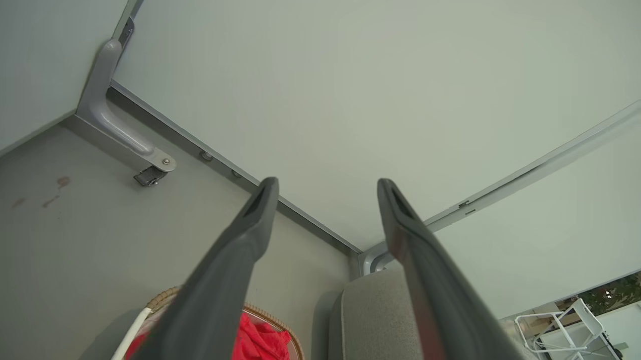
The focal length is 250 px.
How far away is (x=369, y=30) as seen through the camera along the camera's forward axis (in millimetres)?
481

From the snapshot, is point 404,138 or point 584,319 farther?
point 584,319

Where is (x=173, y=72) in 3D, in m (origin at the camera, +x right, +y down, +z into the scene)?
(-0.331, -0.244, 0.536)

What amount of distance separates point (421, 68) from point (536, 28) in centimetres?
23.5

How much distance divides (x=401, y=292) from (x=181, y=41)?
2.421ft

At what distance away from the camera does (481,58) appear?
0.507 metres

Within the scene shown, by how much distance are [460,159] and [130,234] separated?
2.704 feet

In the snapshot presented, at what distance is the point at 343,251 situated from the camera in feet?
3.331

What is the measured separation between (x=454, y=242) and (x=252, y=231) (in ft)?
3.331

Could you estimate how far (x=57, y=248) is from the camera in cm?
39.2

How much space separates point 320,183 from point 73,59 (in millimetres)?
581

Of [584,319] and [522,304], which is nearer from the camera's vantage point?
[522,304]

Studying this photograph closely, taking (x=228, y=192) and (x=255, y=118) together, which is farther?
(x=228, y=192)

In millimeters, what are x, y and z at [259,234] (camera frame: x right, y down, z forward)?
(-20, 18, 83)

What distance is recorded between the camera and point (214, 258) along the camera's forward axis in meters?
0.069

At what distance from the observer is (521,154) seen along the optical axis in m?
0.671

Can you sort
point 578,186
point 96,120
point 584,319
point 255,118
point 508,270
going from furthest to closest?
point 584,319 → point 508,270 → point 578,186 → point 255,118 → point 96,120

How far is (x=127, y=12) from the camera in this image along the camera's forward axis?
1.224 feet

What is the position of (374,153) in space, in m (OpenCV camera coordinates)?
(0.151, -0.074, 0.676)

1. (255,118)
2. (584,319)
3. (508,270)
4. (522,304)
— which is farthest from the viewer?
(584,319)

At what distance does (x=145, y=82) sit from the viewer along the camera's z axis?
551 millimetres

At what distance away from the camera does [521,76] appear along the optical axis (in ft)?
1.737

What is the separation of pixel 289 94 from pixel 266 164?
0.218 meters
